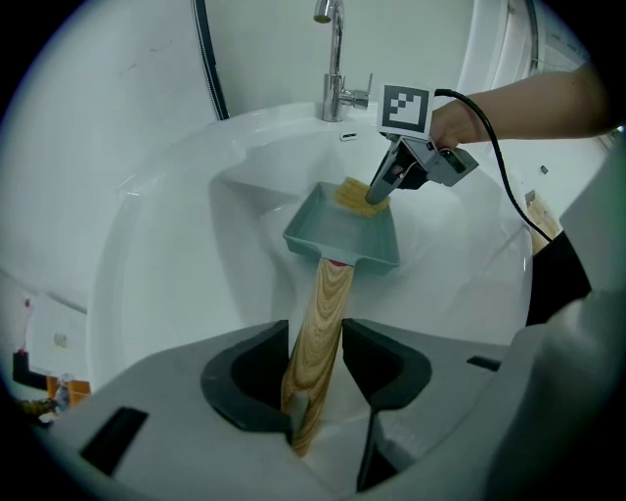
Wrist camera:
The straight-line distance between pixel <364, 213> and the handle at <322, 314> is 23.2 cm.
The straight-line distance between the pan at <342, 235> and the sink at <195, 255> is 24.6 cm.
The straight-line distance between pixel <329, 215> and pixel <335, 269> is 17.7 cm.
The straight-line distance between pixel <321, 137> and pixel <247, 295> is 32.1 cm.
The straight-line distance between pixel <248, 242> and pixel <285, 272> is 7.9 cm.
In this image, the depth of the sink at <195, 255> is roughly 17.8 cm.
